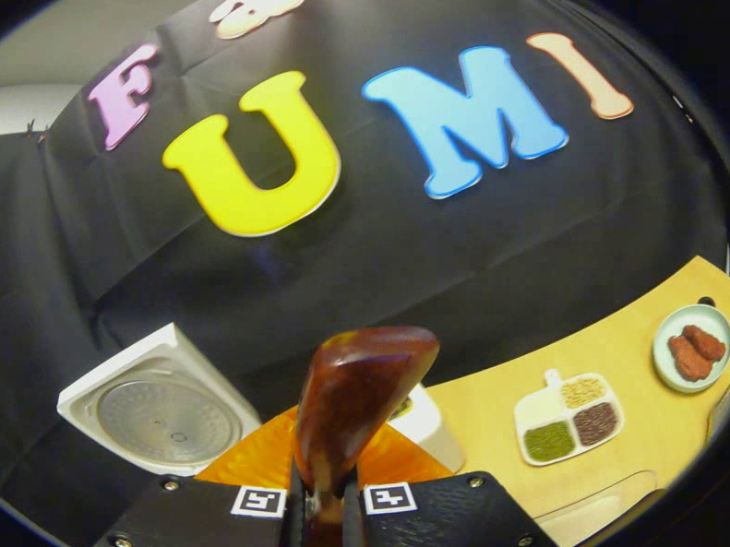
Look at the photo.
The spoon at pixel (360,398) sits 61 millimeters from the camera.
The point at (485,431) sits 379 millimeters from the camera.
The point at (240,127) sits 486 millimeters from the camera.
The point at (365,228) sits 533 millimeters from the camera.
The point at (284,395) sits 629 millimeters from the camera.
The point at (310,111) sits 475 millimeters from the camera.
